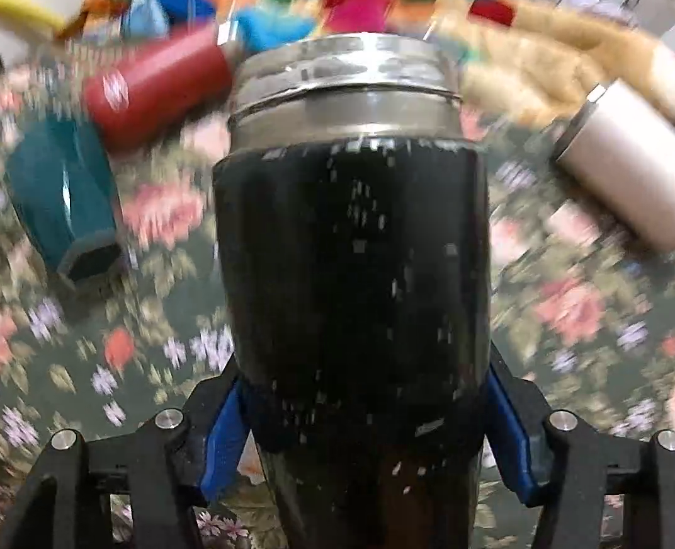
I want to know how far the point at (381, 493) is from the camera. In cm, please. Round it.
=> 8 centimetres
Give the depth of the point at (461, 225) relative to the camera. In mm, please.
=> 71 millimetres
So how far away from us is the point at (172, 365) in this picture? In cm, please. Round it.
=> 19 centimetres
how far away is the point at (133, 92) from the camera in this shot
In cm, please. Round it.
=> 21 centimetres
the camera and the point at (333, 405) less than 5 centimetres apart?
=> nope
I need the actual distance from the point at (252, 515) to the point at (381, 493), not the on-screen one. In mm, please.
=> 125 millimetres
